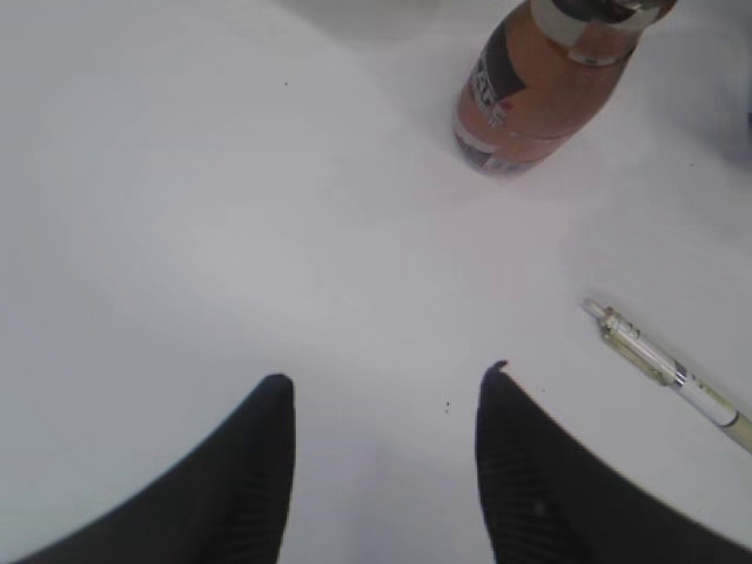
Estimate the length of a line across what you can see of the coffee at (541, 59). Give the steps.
Actual span ≈ 5.4 cm
Opposite edges: (496, 28), (604, 104)
Apparent span = sqrt((604 - 496)^2 + (104 - 28)^2) = 132 px
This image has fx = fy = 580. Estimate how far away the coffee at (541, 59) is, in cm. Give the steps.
Depth = focal length * actual span / apparent span = 580 * 5.4 / 132 = 23.7 cm
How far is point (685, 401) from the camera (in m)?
0.306
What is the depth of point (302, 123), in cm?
30.8
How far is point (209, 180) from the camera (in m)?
0.298
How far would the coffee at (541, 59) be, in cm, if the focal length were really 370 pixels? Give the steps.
Depth = focal length * actual span / apparent span = 370 * 5.4 / 132 = 15.1 cm
